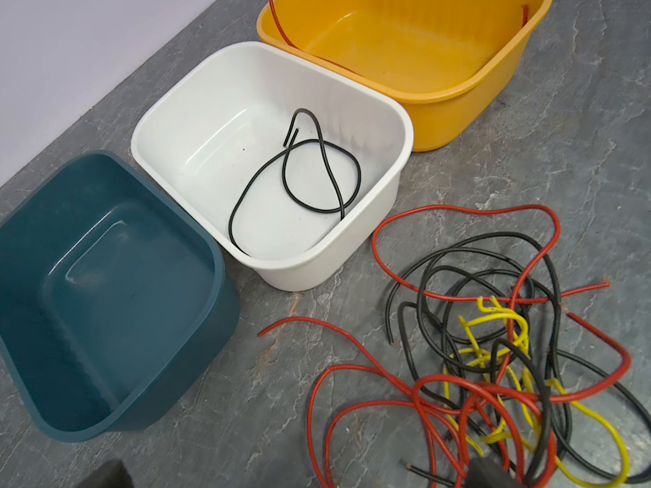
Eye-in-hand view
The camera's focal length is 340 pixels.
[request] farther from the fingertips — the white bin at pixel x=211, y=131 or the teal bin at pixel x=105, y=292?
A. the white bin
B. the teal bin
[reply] A.
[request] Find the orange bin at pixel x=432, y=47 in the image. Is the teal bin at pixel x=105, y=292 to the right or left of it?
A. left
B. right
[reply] A.
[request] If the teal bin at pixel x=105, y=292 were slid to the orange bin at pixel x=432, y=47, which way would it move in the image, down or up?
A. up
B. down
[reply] A.
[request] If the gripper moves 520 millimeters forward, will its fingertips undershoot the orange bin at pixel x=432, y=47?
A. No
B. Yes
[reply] A.
